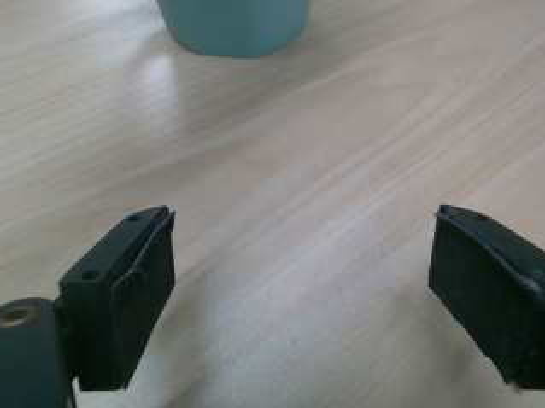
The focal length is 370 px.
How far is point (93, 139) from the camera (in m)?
0.15
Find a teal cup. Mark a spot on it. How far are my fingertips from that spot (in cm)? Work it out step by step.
Where the fingertips would meet: at (298, 229), depth ≈ 11.4 cm
Teal cup: at (219, 28), depth ≈ 15.9 cm
Forward = object depth - fingertip depth = 15.9 - 11.4 = 4.5 cm
Right of the fingertips ≈ -3.0 cm
Down from the fingertips ≈ -8.4 cm
Distance = √(forward² + right² + down²) = √(4.5² + (-3.0)² + (-8.4)²) = 10.0 cm
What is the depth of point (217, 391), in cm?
10.1
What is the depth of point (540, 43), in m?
0.18
